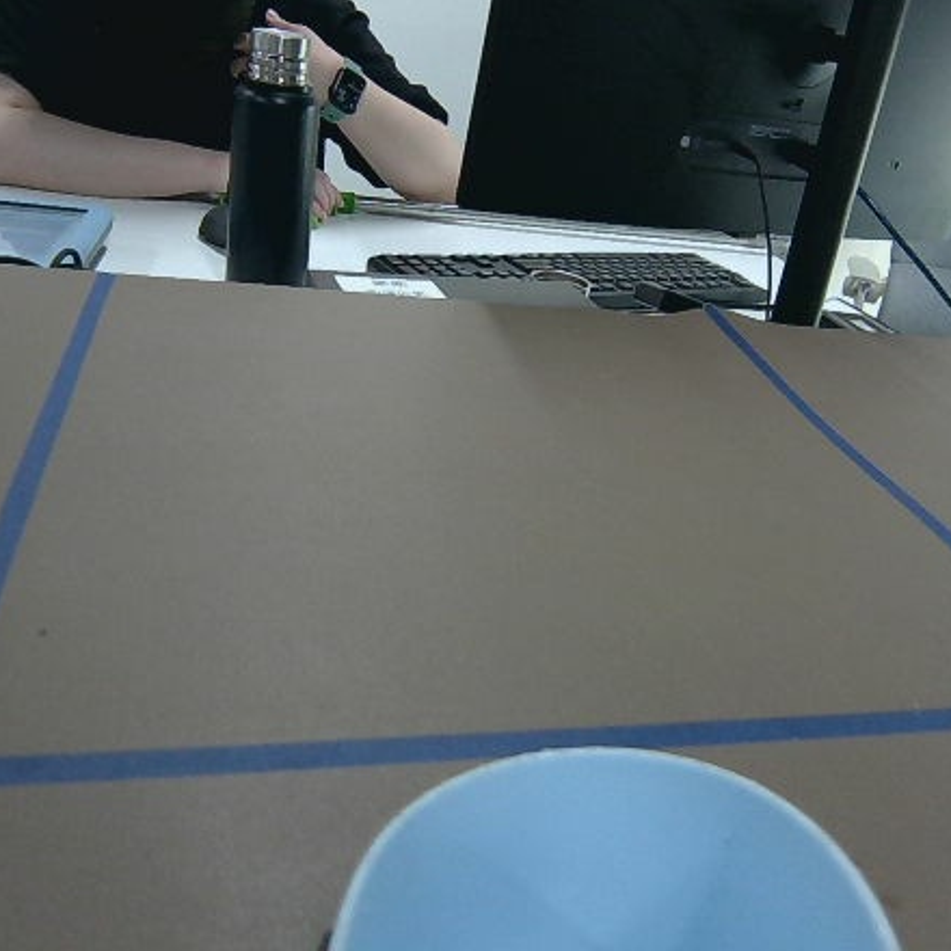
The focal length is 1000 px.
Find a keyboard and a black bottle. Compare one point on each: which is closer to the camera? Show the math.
Keyboard: pixel (608, 275), depth ≈ 106.6 cm
Black bottle: pixel (273, 109), depth ≈ 79.9 cm
Depths: 79.9 < 106.6
Closer to the camera: black bottle
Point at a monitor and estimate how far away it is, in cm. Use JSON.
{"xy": [647, 33], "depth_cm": 73.3}
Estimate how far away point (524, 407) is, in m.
0.522
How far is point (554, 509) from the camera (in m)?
0.431
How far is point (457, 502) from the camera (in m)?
0.423
